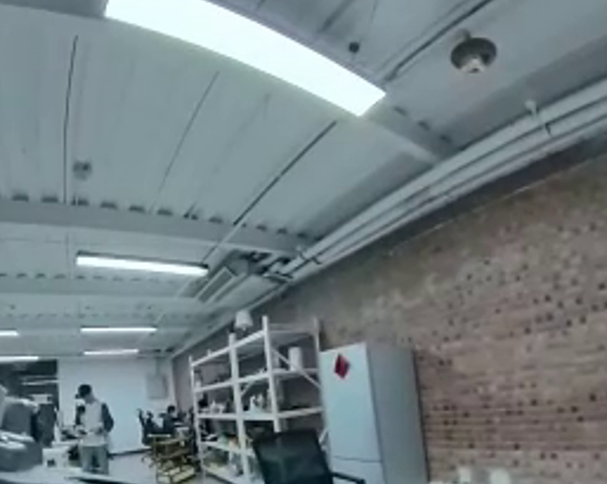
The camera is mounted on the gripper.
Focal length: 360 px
> what depth is pixel (367, 135) at
A. 11.93 meters B. 2.40 meters C. 4.10 meters D. 6.99 meters
B
> What's the camera depth reading for pixel (534, 376)?
A. 1.72 meters B. 1.12 meters
A
> How far does pixel (187, 166) lie from the point of view of this shot?
A. 2.58 meters B. 1.71 meters
A
> Give the depth of pixel (253, 256) relative to the camera.
A. 1.98 meters B. 4.02 meters
B
